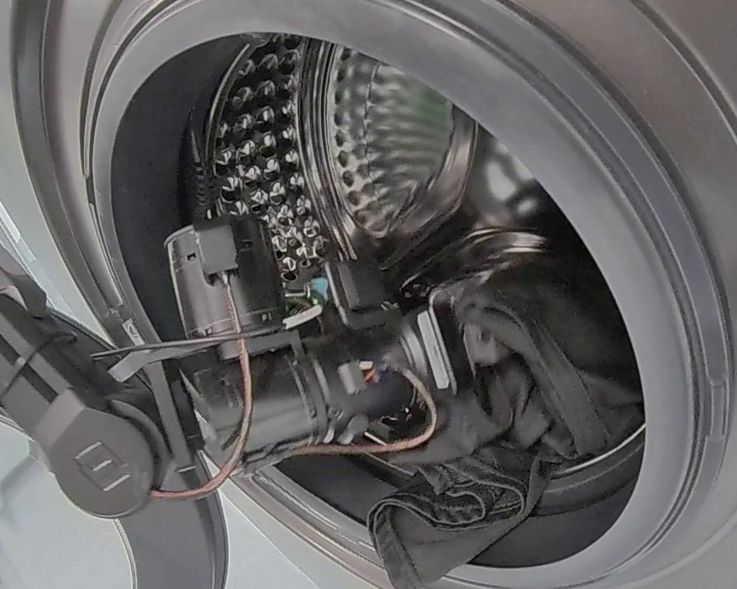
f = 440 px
[request] Relative to the camera, is pixel [323, 475] farther off than pixel [193, 183]? Yes or no?
[reply] yes
[request] Find the distance between pixel [679, 59] and the camera. Use centimeters. Leave out the unit.
[reply] 6.7
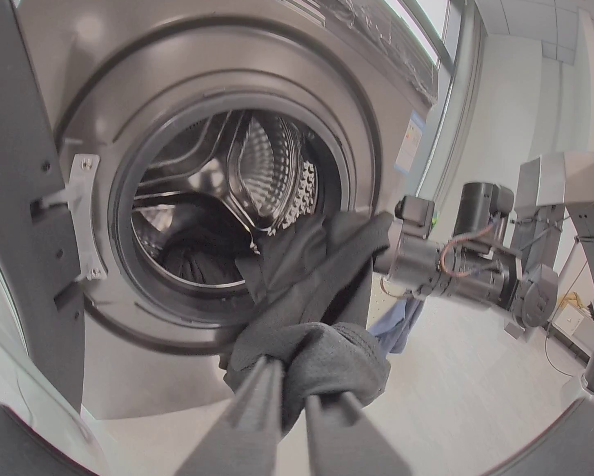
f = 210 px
[request] Relative to the camera, is pixel [452, 149] farther off than the blue cloth at [396, 324]? Yes or no?
[reply] yes
[request] Find the distance between pixel [118, 187] and the camera. Use centimeters. Leave out the unit.
[reply] 15.3
